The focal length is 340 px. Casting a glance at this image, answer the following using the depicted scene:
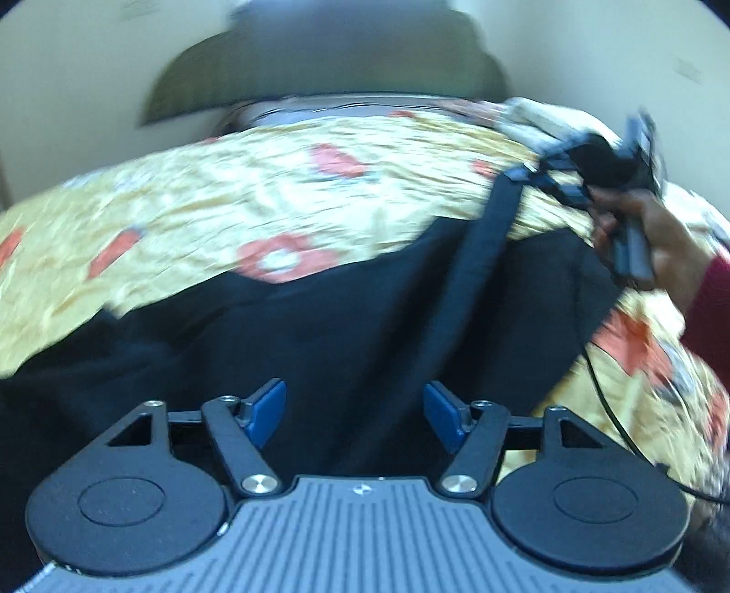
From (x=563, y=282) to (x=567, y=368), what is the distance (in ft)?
0.38

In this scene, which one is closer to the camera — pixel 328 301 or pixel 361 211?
pixel 328 301

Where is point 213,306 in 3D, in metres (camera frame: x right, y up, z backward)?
(-0.108, -0.002, -0.235)

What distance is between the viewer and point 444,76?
1.54 m

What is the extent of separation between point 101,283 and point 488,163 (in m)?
0.63

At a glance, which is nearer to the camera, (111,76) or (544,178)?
(544,178)

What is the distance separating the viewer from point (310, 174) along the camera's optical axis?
0.46m

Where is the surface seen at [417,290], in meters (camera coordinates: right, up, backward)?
(0.044, 0.011, -0.261)

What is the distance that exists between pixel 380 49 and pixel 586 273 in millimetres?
1543

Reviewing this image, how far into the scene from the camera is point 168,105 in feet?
3.33

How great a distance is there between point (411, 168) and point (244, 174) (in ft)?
0.85

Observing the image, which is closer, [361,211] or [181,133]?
[361,211]

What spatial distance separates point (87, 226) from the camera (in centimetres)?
34.9

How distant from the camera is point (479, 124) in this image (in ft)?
3.62

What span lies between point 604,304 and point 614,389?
10.9cm

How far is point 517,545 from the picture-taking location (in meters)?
0.04

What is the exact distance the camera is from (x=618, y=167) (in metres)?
0.23

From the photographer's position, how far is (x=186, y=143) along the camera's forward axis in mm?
1166

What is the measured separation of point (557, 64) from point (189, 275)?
2.33 meters

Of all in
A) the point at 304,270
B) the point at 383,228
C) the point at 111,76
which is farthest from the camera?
the point at 111,76

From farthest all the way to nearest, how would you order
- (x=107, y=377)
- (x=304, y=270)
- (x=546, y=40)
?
(x=546, y=40) > (x=304, y=270) > (x=107, y=377)

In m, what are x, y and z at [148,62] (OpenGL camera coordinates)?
(-0.827, 0.944, -0.866)

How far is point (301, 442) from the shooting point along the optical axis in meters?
0.17
